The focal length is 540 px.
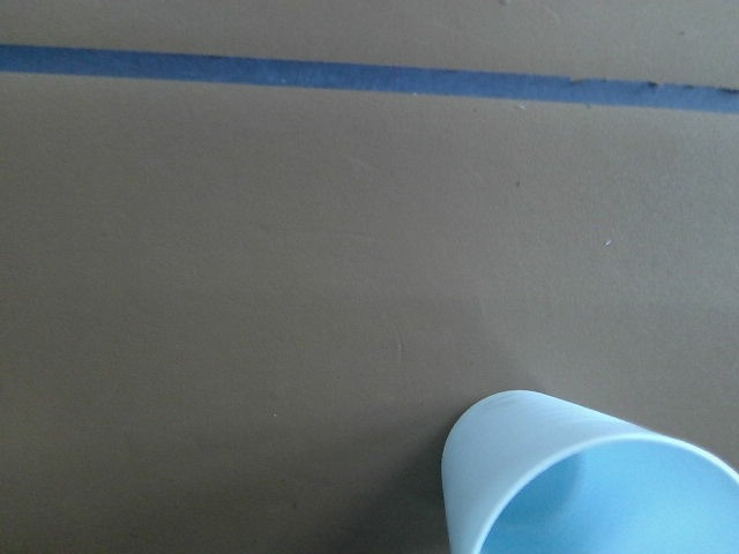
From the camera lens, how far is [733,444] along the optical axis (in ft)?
0.704

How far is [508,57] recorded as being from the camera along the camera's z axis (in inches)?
8.11

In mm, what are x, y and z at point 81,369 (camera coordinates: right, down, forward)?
(-108, 34, 201)

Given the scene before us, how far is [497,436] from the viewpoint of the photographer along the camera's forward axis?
17.3cm

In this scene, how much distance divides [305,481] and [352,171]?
0.120 m

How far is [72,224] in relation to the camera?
19.9 centimetres

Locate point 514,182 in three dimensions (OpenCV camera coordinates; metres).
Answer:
(0.056, -0.038, 0.207)

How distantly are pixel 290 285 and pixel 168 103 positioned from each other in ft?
0.267

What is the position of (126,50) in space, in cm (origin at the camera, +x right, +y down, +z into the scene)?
(-9.0, -8.5, 19.8)

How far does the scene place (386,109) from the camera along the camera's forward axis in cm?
20.4

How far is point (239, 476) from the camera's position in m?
0.205

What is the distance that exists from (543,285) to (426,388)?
6.0 cm

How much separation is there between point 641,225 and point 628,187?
1.6cm

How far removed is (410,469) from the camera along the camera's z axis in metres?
0.208

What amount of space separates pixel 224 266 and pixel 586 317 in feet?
0.462

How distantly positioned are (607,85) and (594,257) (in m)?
0.067

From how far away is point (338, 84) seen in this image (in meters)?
0.203

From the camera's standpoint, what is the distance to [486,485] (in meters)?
0.153
